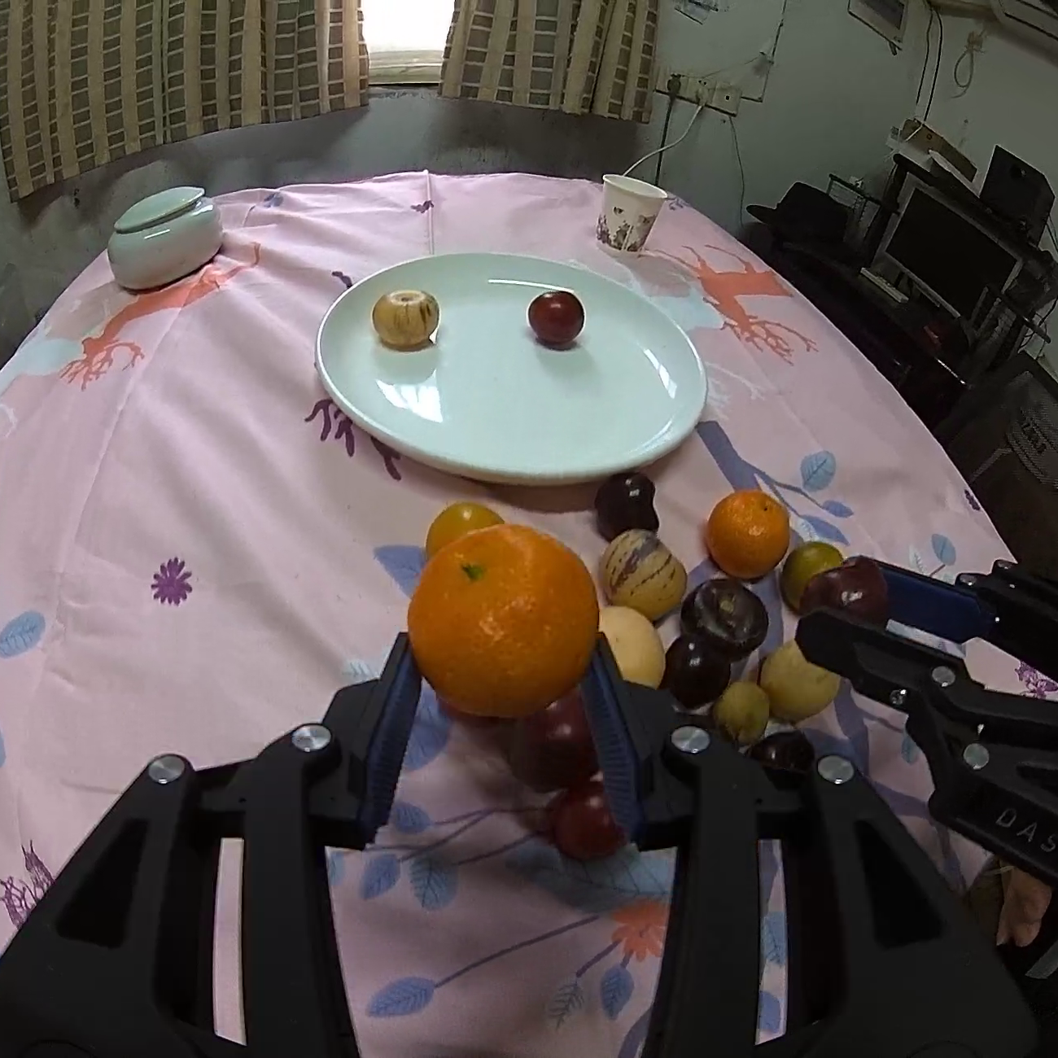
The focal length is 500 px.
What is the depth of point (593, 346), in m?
0.354
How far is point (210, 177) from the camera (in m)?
0.818
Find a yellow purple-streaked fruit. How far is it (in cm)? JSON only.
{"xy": [645, 578], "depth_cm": 20.3}
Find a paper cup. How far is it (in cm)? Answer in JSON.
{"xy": [631, 203], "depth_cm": 42.8}
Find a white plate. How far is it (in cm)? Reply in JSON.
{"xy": [487, 405], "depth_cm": 30.1}
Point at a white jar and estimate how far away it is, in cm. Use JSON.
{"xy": [171, 233], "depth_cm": 36.5}
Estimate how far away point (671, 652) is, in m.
0.199
